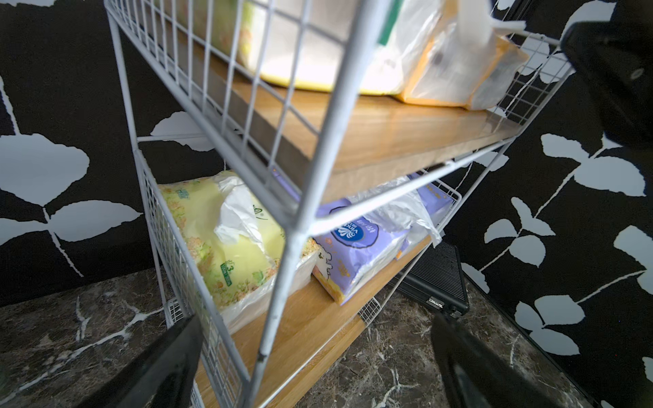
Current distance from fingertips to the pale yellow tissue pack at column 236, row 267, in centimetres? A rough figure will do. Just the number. 8
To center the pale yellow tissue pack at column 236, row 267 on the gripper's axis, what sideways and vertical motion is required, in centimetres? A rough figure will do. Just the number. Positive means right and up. [-6, -2]
